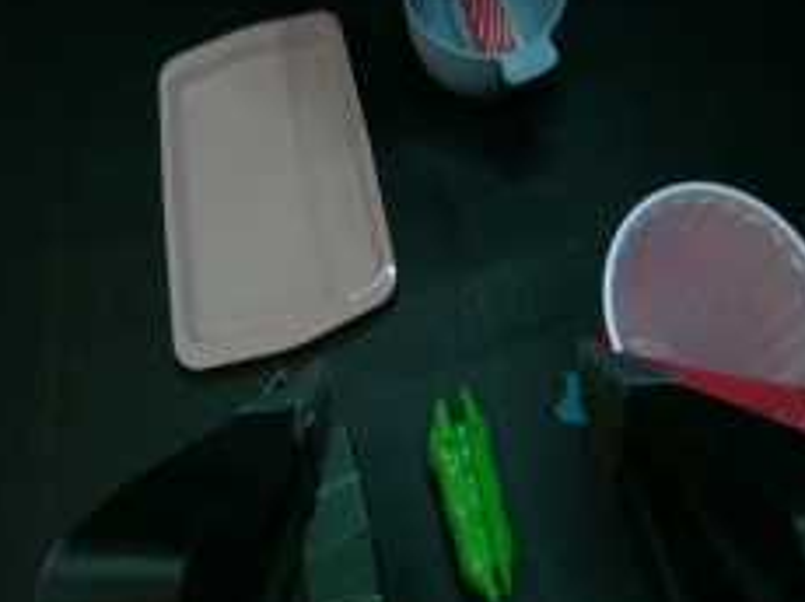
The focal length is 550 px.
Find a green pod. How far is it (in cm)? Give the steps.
Pixel: (470, 498)
Edges: (442, 507), (503, 493)
Span in pixels = √((503 − 442)² + (507 − 493)²) = 63 px
Physical span ≈ 3.4 cm
Distance from the camera = focal length × physical span ÷ span in pixels = 550 × 3.4 ÷ 63 = 29.7 cm
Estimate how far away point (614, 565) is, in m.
0.307
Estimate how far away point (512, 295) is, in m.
0.372
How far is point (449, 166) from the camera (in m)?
0.414
